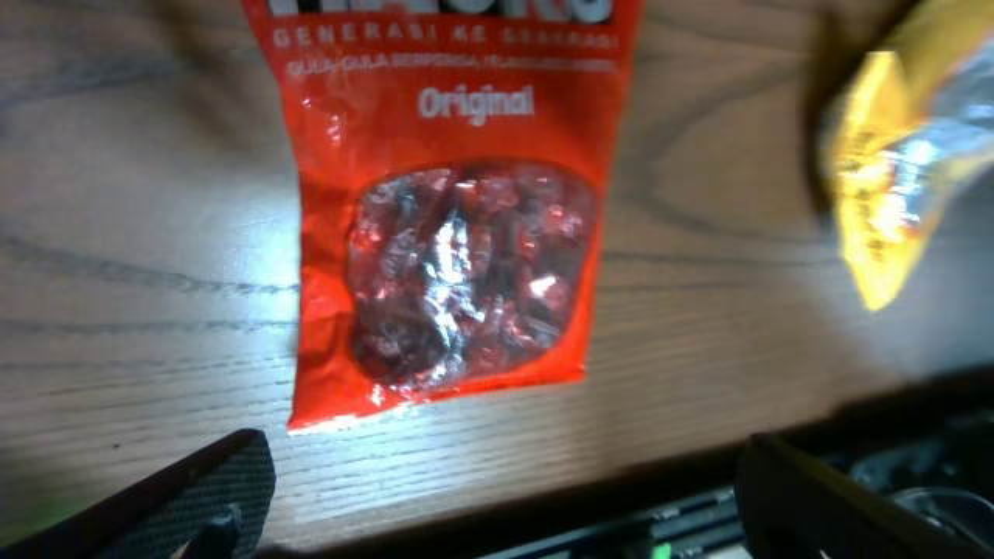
<question>To move the view from the yellow packet at (909, 146) over to the gummy packet at (454, 95), should the frame pan left or right?</question>
<answer>left</answer>
<question>In a mirrored copy of the camera image, which side of the yellow packet at (909, 146) would the gummy packet at (454, 95) appear on: left or right?</question>
<answer>right</answer>
<question>If a photographer sorted just the gummy packet at (454, 95) and the yellow packet at (909, 146) into near and far layers, would the yellow packet at (909, 146) go in the background or the foreground?</question>
<answer>the background</answer>
<question>Leaving out the nearer of the yellow packet at (909, 146) and the gummy packet at (454, 95) to the camera, is the yellow packet at (909, 146) the one left?</question>
<answer>yes</answer>
